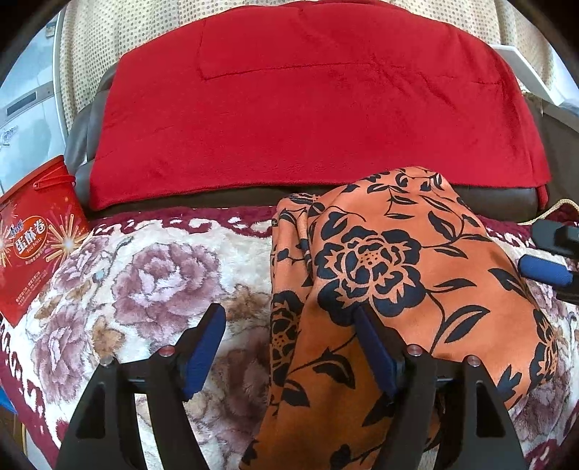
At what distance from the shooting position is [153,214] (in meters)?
0.347

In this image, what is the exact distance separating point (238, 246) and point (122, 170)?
38.0cm

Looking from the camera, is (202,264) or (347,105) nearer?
(202,264)

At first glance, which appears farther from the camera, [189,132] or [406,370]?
[189,132]

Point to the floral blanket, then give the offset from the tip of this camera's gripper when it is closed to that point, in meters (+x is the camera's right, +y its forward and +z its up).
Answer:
(152, 275), offset (-0.159, 0.092, 0.003)

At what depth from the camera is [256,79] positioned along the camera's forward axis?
33.5 centimetres

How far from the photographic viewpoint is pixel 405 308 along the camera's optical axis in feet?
0.346

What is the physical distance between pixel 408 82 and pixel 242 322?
484 millimetres

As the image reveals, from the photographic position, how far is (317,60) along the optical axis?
0.315m

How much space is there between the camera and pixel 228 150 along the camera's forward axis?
35.7 cm

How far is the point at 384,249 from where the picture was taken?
0.452ft

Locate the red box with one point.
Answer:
(40, 239)

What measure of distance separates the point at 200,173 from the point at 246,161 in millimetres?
90

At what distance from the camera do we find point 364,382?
83 millimetres

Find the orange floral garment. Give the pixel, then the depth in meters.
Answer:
[408,275], 0.120 meters

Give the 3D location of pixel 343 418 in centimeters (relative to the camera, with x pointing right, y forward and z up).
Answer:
(2.4, 7.4, -7.5)

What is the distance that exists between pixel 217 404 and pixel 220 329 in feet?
0.293

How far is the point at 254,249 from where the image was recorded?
0.856ft

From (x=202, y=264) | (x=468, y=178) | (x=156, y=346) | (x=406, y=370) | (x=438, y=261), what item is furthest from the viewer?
(x=468, y=178)

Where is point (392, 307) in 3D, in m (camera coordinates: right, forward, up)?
(0.056, 0.109, -0.032)
